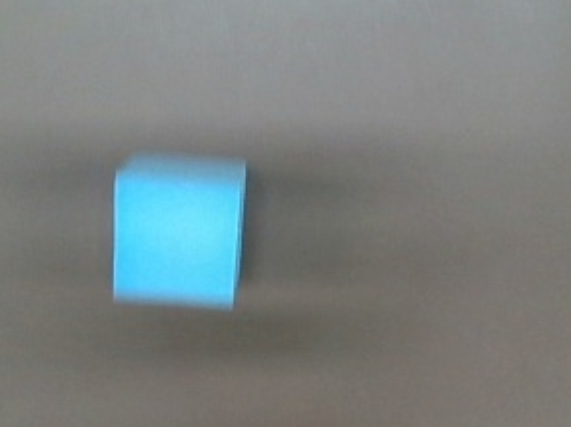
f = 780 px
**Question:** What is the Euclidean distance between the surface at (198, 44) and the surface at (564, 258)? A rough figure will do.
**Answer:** approx. 24 cm

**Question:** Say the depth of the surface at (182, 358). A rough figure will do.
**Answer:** approx. 46 cm

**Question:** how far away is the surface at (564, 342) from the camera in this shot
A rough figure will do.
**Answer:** approx. 46 cm

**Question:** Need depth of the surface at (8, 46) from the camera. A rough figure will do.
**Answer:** approx. 41 cm

